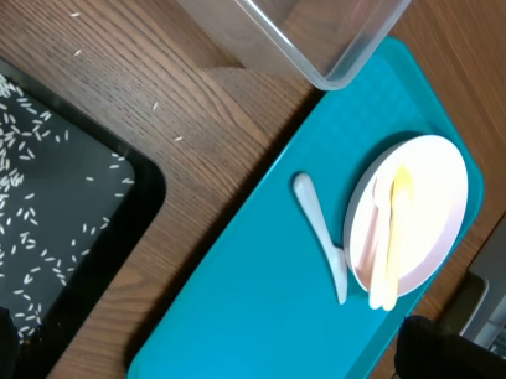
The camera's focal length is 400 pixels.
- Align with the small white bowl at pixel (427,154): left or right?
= right
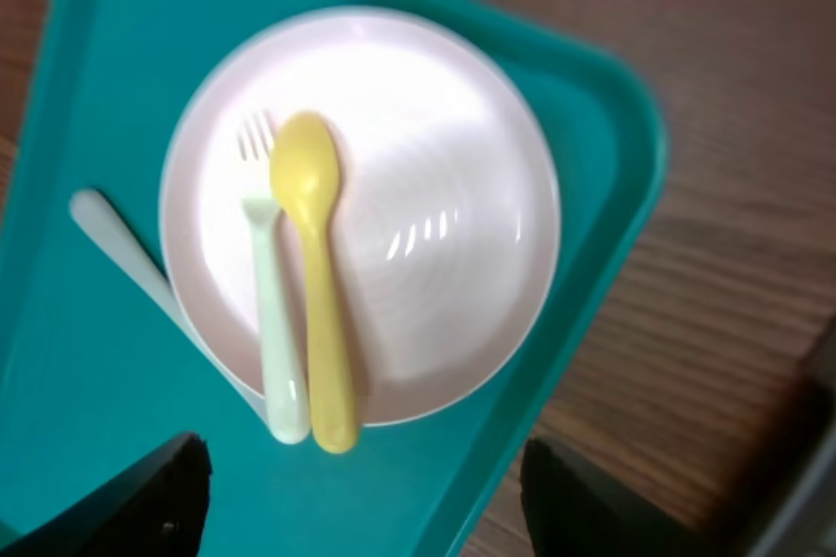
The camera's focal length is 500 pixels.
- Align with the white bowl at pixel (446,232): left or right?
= right
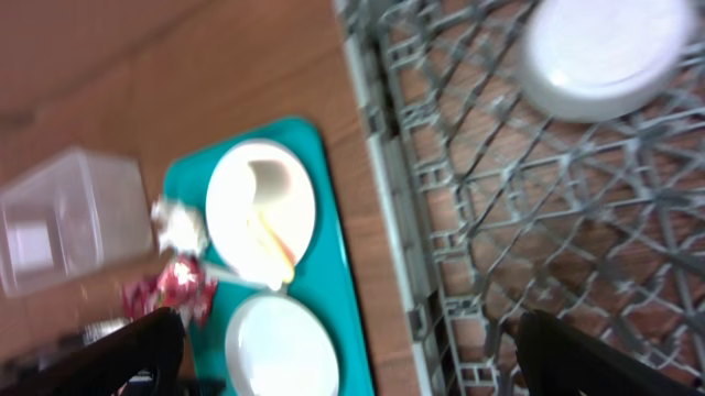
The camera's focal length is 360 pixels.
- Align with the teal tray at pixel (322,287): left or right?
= left
